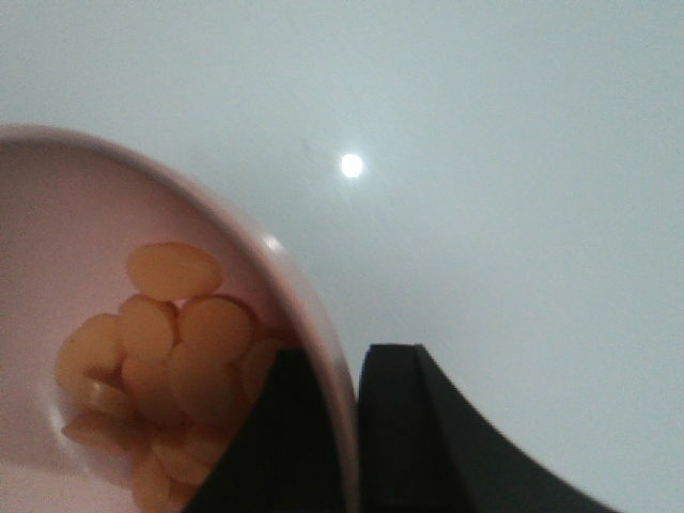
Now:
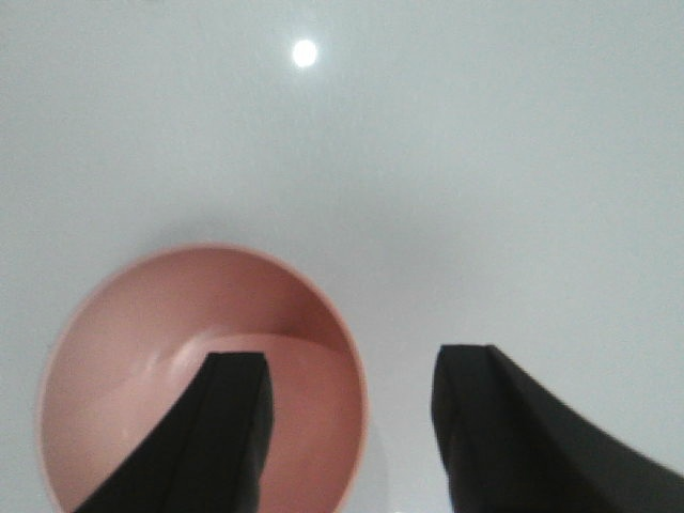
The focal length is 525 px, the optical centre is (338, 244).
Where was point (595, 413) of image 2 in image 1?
out of view
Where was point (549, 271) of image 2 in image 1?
out of view
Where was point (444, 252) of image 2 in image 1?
[616, 393]
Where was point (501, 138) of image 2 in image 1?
[665, 279]
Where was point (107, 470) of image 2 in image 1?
out of view
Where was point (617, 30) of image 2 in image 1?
out of view
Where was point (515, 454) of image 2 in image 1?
on the gripper
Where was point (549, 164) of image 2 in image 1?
out of view
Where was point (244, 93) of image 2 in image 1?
[409, 224]
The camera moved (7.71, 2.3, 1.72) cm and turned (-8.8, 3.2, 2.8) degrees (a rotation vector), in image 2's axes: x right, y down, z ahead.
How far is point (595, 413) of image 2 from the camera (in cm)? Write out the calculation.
Match in image 1: out of view, so can't triangulate
Depth by eye: about 26.3 cm
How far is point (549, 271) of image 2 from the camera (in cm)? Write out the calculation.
Match in image 1: out of view, so can't triangulate
Depth by eye: about 27.6 cm
